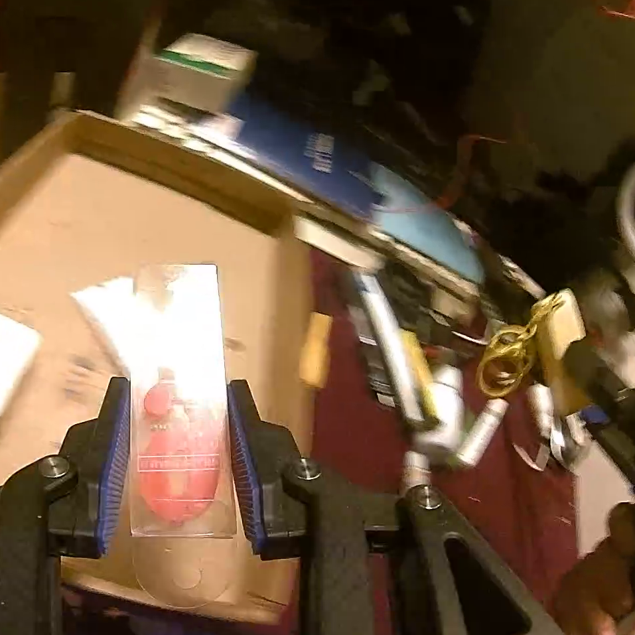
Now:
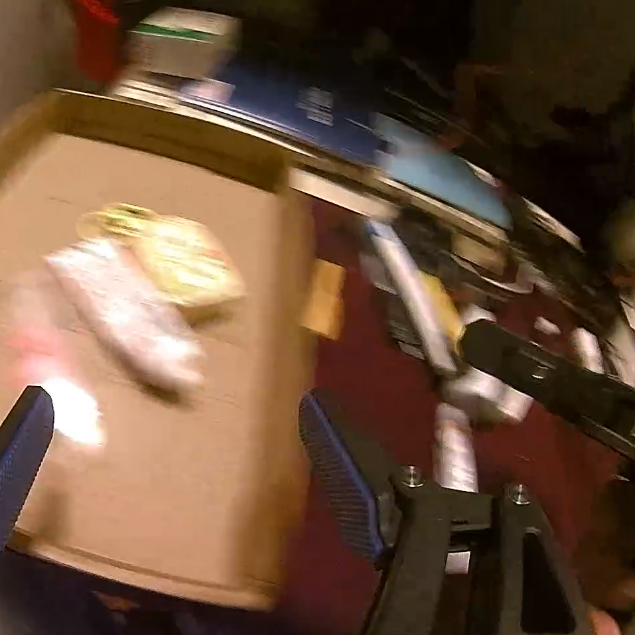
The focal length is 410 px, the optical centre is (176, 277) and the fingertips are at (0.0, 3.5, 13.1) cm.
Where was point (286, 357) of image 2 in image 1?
[289, 405]
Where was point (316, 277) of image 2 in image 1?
[311, 327]
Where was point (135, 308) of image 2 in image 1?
[158, 355]
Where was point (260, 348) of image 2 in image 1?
[261, 393]
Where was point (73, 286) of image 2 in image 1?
[99, 326]
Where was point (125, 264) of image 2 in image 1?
[146, 308]
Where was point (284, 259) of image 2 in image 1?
[285, 307]
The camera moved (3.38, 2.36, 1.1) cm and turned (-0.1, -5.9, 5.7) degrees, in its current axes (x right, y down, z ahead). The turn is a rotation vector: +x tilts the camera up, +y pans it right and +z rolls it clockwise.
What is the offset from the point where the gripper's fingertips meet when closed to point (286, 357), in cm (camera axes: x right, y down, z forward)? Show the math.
In image 1: (289, 405)
Lens distortion: small
Without the rotation = (289, 405) rotated by (0.1, 5.9, -5.7) degrees = (349, 394)
Parallax in x = 349 - 286 = 63 px
Pixels from centre = 349 - 176 = 173 px
Depth = (focal length * move right - pixels from centre * move ahead) / parallax = (410 * 3.38 - 173 * 1.1) / 63 = (1385.8 - 190.3) / 63 = 1195.5 / 63 = 19.0 cm
Right of the camera: about 5.3 cm
Down from the camera: about 3.9 cm
Offset = (right, down, depth) - fingertips = (5.3, 3.9, 19.0) - (0.0, 3.5, 13.1) = (5.3, 0.4, 5.9) cm
Between the fingers? no
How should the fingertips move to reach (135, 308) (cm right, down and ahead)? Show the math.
In image 1: (158, 355)
Lens distortion: small
Without the rotation = (158, 355) rotated by (0.1, 5.9, -5.7) degrees = (208, 354)
Parallax in x = 208 - 135 = 73 px
Pixels from centre = 208 - 176 = 32 px
Depth = (focal length * move right - pixels from centre * move ahead) / parallax = (410 * 3.38 - 32 * 1.1) / 73 = (1385.8 - 35.2) / 73 = 1350.6 / 73 = 18.5 cm
Right of the camera = (x - centre x) * depth / focal length = (135 - 176) * 18.5 / 410 = -1.9 cm
Down from the camera = (y - centre y) * depth / focal length = (308 - 277) * 18.5 / 410 = 1.4 cm
Offset = (right, down, depth) - fingertips = (-1.9, 1.4, 18.5) - (0.0, 3.5, 13.1) = (-1.9, -2.1, 5.4) cm
Between the fingers? no
